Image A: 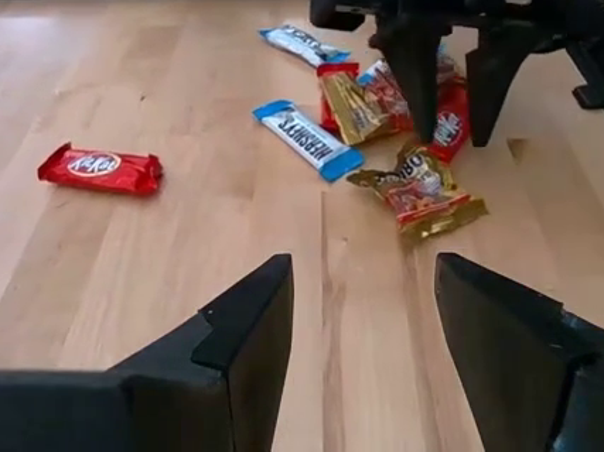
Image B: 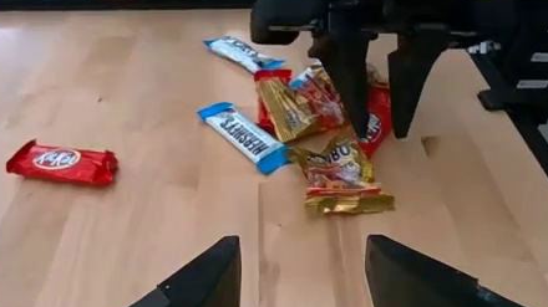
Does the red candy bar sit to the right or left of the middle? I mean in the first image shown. Left
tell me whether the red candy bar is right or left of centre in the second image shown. Left
